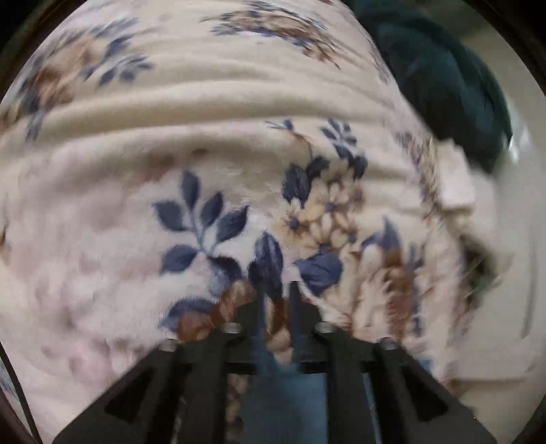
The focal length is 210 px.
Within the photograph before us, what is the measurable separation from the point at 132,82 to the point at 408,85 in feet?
1.924

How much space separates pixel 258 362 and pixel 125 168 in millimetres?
139

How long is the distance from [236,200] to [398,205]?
0.236 meters

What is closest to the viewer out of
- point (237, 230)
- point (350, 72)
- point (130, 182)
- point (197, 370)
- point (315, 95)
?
point (197, 370)

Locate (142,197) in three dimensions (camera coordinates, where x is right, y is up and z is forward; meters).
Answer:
(-0.092, 0.023, 0.123)

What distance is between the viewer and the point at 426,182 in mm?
340

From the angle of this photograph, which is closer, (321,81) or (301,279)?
(301,279)

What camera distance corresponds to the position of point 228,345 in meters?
0.073

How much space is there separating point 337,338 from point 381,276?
170 millimetres

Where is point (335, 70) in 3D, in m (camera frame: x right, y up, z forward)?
(0.099, 0.265, 0.260)

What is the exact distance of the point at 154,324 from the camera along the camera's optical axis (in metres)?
0.125

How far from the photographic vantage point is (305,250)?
178 millimetres

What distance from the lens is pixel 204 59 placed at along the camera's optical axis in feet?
0.510

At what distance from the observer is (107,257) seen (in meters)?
0.115

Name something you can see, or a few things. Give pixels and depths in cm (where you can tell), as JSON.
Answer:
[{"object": "dark teal garment", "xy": [443, 79]}, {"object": "blanket", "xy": [170, 170], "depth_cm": 12.9}]

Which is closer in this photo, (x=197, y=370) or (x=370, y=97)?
(x=197, y=370)

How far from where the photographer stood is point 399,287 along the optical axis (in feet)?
0.773

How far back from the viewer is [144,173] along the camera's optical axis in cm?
12.0
